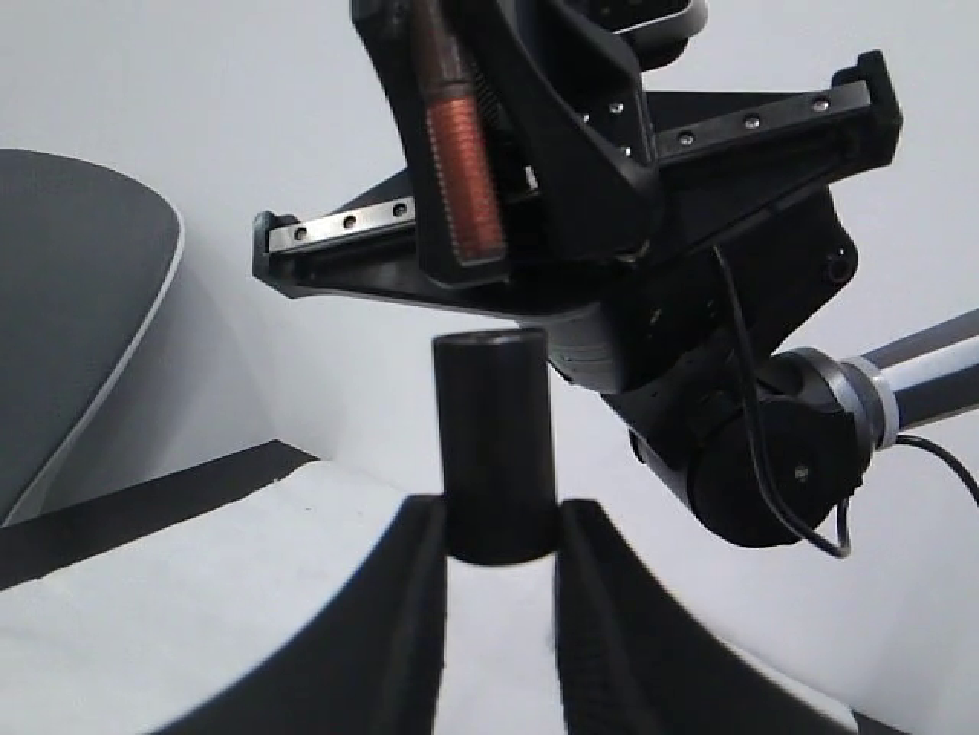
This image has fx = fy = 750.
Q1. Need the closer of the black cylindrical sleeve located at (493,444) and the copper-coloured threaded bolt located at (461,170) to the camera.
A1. the black cylindrical sleeve

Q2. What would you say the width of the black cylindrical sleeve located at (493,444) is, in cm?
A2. 1.7 centimetres

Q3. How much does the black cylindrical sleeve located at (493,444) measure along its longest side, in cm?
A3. 3.4 centimetres

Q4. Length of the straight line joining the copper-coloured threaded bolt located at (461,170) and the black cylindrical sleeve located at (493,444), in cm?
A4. 5.5 centimetres

